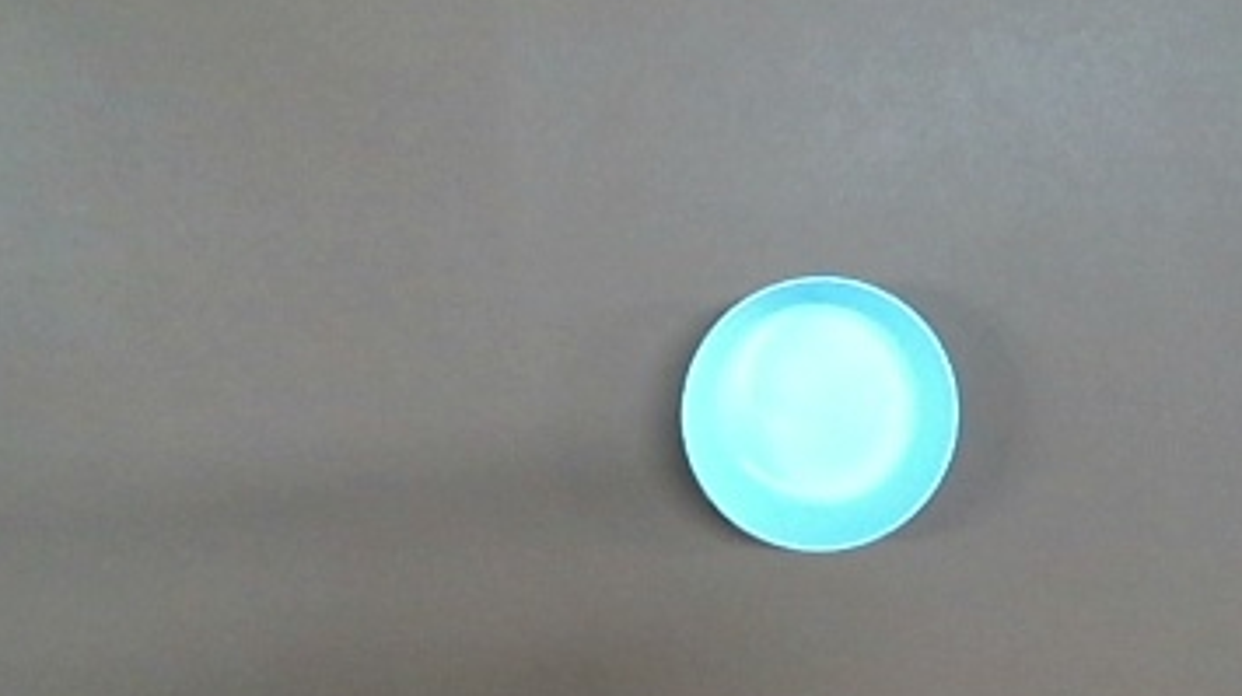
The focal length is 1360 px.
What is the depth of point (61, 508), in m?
0.633
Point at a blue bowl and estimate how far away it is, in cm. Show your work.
Pixel: (820, 414)
Edge pixels: (680, 416), (960, 416)
Apparent size = 960 - 680 = 280 px
Real size ≈ 12.4 cm
Distance from the camera = focal length × real size / apparent size = 1360 × 12.4 / 280 = 60.2 cm
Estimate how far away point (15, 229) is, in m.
0.607
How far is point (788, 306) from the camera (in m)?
0.600
